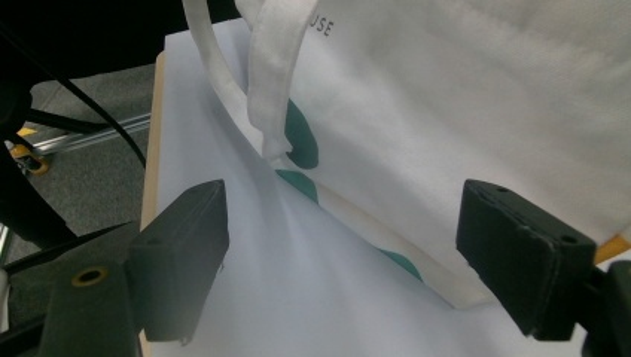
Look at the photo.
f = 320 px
How far off is the surface at <49, 176> from the surface at <219, 189>? Answer: Best guess: 1513mm.
From where this photo was taken, how far away is the surface at <499, 222>? Answer: It's 78mm away.
If you measured straight from the surface at <171, 137> to the surface at <350, 153> with a ruler, what would you get? Answer: That's roughly 245mm.
Which has the larger distance to the camera, the surface at <171, 137> or the surface at <371, 268>? Answer: It would be the surface at <171, 137>.
Is the camera closer to the surface at <49, 176> than to the surface at <350, 153>? Answer: No.
What's the depth to the surface at <457, 118>? Answer: I'd say 156mm.
In this picture, how far from the camera is the surface at <219, 189>? Answer: Maybe 93mm.
Compute the norm of the vector from the surface at <457, 118> to the surface at <499, 222>. Answer: The distance is about 91mm.
